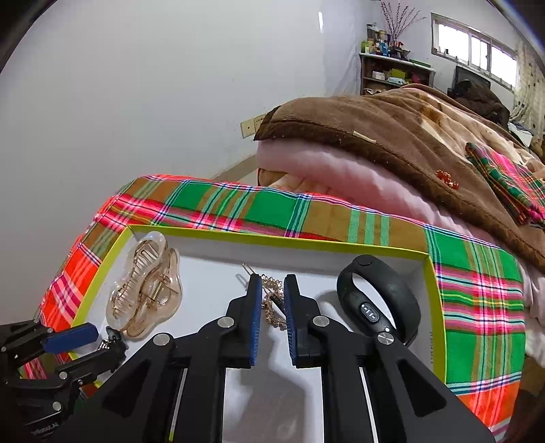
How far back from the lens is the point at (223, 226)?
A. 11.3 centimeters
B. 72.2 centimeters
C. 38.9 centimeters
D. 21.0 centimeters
D
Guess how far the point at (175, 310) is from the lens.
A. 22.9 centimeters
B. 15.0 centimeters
B
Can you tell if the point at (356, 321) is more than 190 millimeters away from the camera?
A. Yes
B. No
B
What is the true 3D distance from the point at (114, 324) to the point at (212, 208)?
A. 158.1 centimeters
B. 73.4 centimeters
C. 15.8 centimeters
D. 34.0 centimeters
C
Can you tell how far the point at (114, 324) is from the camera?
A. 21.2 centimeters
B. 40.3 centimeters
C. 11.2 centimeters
C
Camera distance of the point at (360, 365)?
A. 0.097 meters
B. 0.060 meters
B
